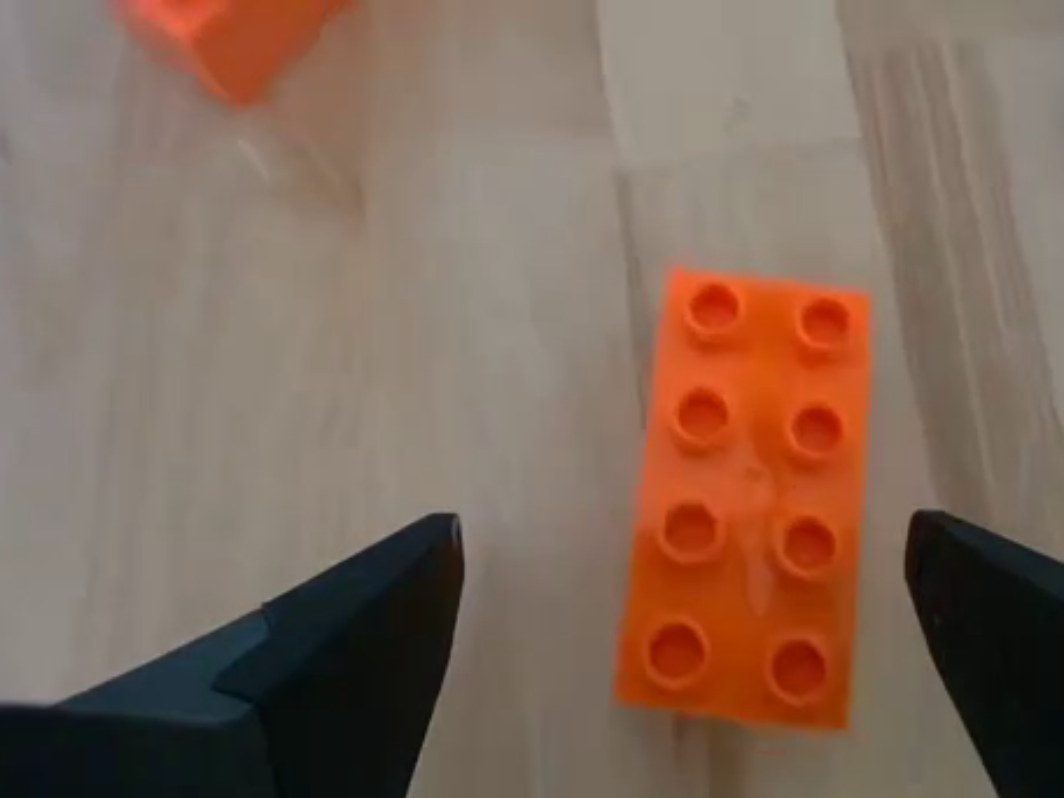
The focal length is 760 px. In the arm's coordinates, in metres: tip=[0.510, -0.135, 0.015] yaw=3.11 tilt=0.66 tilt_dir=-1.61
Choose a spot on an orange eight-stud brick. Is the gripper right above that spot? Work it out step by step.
Orange eight-stud brick: at (750, 526)
Going straight down, the gripper lands at: (685, 559)
Gap right in the picture: about 0.009 m
Gap up in the picture: about 0.003 m
Picture right, in the arm's axes = (cos(yaw), sin(yaw)) = (cos(3.11), sin(3.11)) = (-1.000, 0.032)
Picture up, in the arm's axes = (-sin(yaw), cos(yaw)) = (-0.032, -1.000)
Move = gap right * picture right + gap up * picture up = 0.009 * (-1.000, 0.032) + 0.003 * (-0.032, -1.000) = (-0.009, -0.003) m
Goal = tip + move = (0.510, -0.135) + (-0.009, -0.003) = (0.501, -0.138) m
Length of the move = sqrt((-0.009)^2 + (-0.003)^2) = 0.009 m
Lined up (within 0.02 m)? 0.009 < 0.02, so yes
